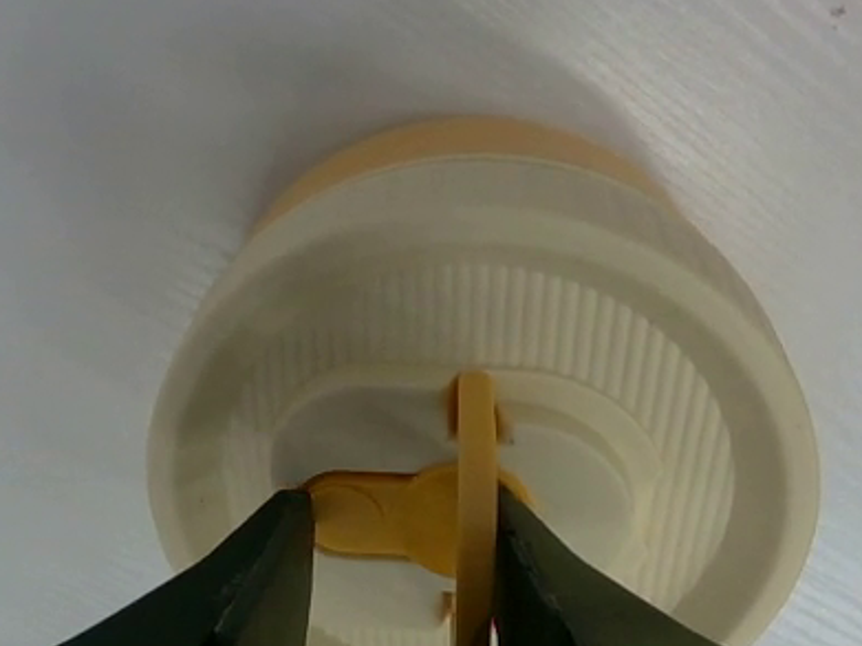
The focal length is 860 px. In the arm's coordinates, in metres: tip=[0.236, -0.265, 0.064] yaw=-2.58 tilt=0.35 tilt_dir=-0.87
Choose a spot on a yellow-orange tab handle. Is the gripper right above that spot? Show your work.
Yellow-orange tab handle: at (470, 530)
Going straight down, the gripper lands at: (393, 509)
Gap right in the image: about 0.012 m
Gap up in the image: about 0.011 m, ignoring height (the point only appears below the landing spot because of the viewpoint)
Image right, in the arm's axes = (cos(yaw), sin(yaw)) = (cos(-2.58), sin(-2.58)) = (-0.846, -0.533)
Image up, in the arm's axes = (-sin(yaw), cos(yaw)) = (0.533, -0.846)
Move = gap right * image right + gap up * image up = 0.012 * (-0.846, -0.533) + 0.011 * (0.533, -0.846) = (-0.004, -0.016) m
New position = tip + move = (0.236, -0.265) + (-0.004, -0.016) = (0.232, -0.281) m
Distance to move = sqrt((-0.004)^2 + (-0.016)^2) = 0.016 m
Lined up (within 0.02 m)? 0.016 < 0.02, so yes
